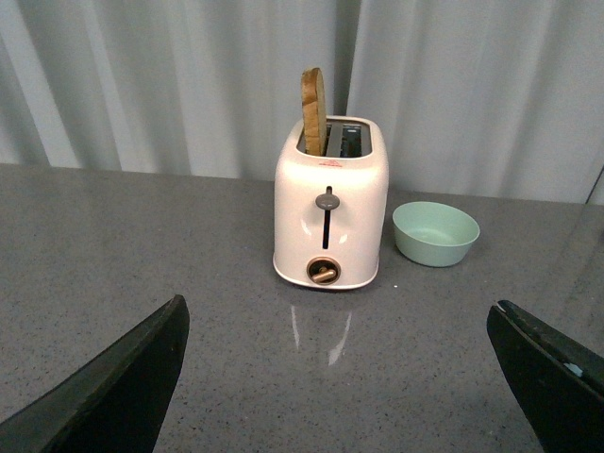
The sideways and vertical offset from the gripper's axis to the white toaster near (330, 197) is 0.8in right and 3.4in down.
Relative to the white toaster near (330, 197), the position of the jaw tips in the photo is lower.
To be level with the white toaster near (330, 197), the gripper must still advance 10.3in.
